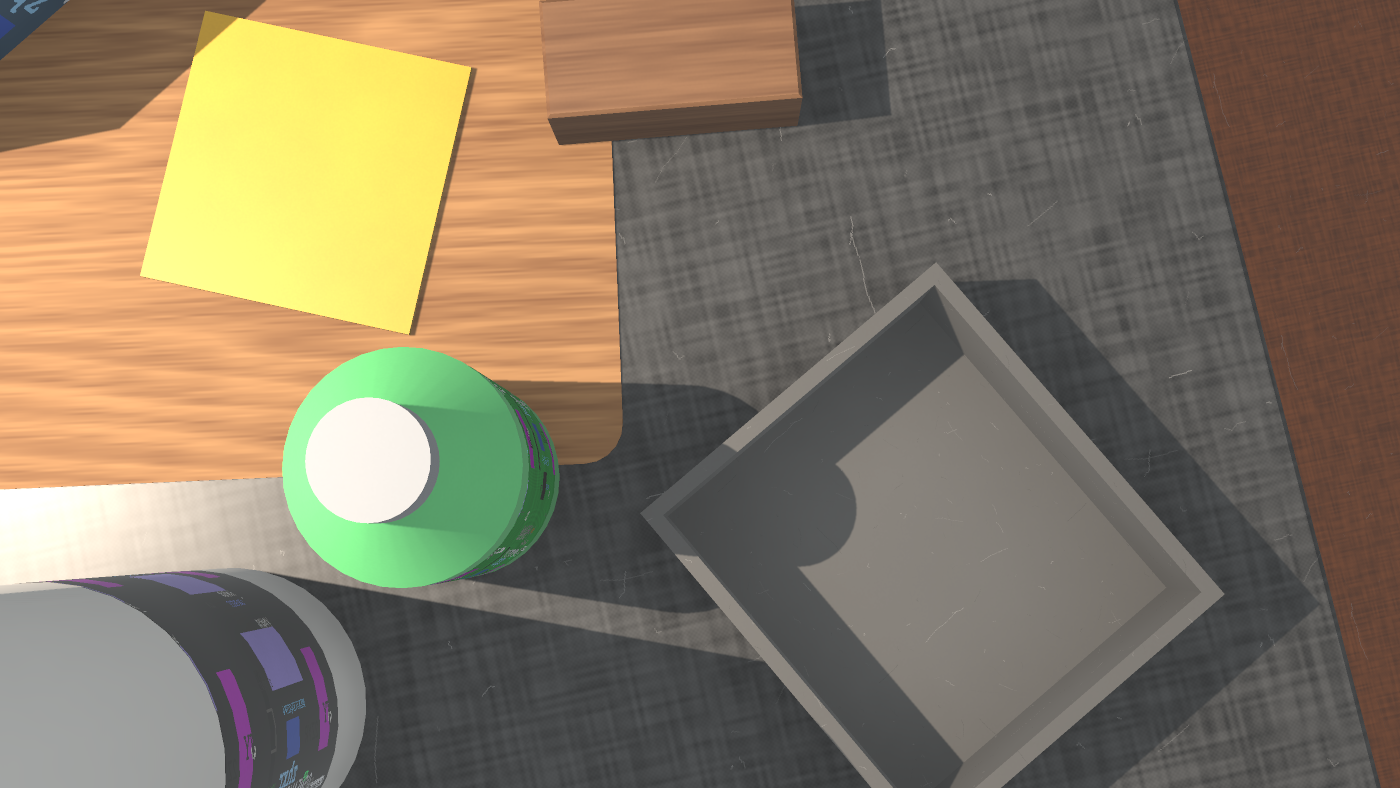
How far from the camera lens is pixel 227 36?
56.5cm

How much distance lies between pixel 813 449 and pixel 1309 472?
0.88m

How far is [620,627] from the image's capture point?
21.71 inches

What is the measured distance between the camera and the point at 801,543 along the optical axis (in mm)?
550

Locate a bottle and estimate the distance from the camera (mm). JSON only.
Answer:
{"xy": [417, 470], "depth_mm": 411}

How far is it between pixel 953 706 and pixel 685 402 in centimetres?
12.8

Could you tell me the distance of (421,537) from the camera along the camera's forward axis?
1.432 ft

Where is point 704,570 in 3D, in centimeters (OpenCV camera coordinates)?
(0.1, 5.2, 50.9)

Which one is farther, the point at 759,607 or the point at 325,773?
the point at 759,607

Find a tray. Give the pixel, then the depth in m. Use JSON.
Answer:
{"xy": [931, 549], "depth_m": 0.549}

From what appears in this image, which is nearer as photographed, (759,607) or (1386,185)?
(759,607)

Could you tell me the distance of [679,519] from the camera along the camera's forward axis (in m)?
0.55

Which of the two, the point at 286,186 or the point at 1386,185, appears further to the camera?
the point at 1386,185

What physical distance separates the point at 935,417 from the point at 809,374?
59mm

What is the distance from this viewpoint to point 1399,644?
1.31 metres

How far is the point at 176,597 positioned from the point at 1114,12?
34.5 centimetres

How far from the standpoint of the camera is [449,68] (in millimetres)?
563

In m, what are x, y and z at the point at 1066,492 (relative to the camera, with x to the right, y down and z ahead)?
(0.117, 0.031, 0.550)

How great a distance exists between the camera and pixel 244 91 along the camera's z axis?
1.849 feet
